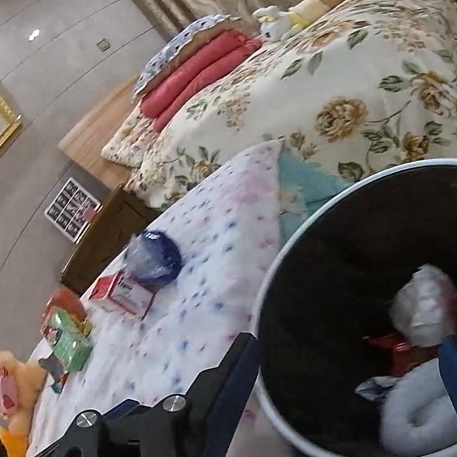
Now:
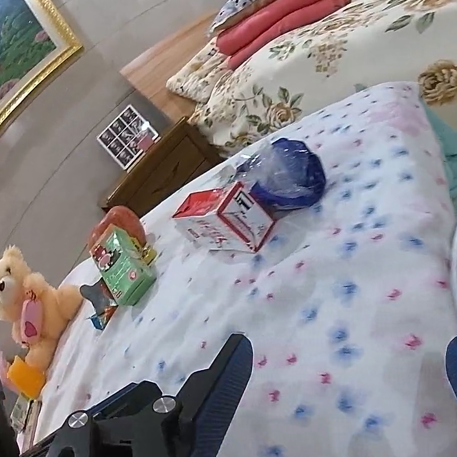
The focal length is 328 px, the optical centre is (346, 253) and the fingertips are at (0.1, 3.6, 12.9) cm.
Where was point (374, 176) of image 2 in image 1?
[209, 251]
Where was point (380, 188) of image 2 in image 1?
[210, 261]
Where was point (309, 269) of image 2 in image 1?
[164, 333]
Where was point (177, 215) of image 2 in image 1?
[91, 297]
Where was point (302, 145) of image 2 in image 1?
[159, 233]
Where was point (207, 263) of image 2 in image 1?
[120, 331]
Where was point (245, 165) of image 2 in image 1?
[127, 253]
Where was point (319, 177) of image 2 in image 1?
[175, 256]
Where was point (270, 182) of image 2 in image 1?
[138, 268]
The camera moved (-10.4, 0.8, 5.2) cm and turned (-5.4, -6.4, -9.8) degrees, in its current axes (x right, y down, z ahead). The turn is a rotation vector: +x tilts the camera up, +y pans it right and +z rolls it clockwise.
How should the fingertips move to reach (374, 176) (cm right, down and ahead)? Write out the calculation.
In image 1: (209, 251)
Lens distortion: too large to triangulate
Estimated depth ~ 22.7 cm
Right of the camera = (x - centre x) * depth / focal length = (374 - 346) * 22.7 / 328 = 1.9 cm
Down from the camera = (y - centre y) * depth / focal length = (176 - 253) * 22.7 / 328 = -5.3 cm
Offset = (right, down, depth) - fingertips = (1.9, -5.3, 22.7) - (0.1, 3.6, 12.9) = (1.8, -8.9, 9.8) cm
Between the fingers? no
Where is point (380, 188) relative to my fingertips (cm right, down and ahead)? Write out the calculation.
In image 1: (210, 261)
Lens distortion: too large to triangulate
Estimated depth ~ 21.5 cm
Right of the camera = (x - centre x) * depth / focal length = (380 - 346) * 21.5 / 328 = 2.2 cm
Down from the camera = (y - centre y) * depth / focal length = (188 - 253) * 21.5 / 328 = -4.3 cm
Offset = (right, down, depth) - fingertips = (2.2, -4.3, 21.5) - (0.1, 3.6, 12.9) = (2.1, -7.9, 8.6) cm
Between the fingers? no
